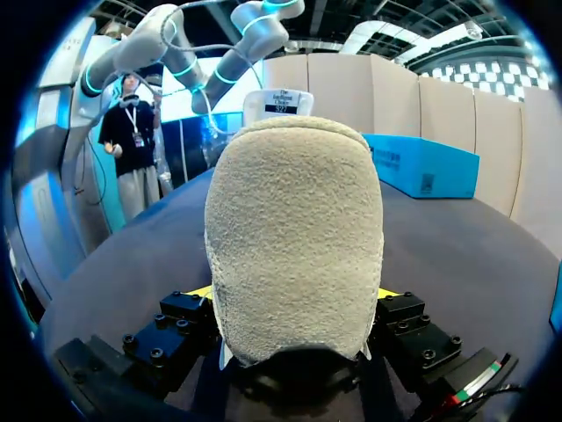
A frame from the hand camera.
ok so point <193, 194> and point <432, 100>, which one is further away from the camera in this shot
Point <432, 100>
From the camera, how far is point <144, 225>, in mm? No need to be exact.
267 millimetres
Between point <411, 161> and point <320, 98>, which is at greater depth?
Point <320, 98>
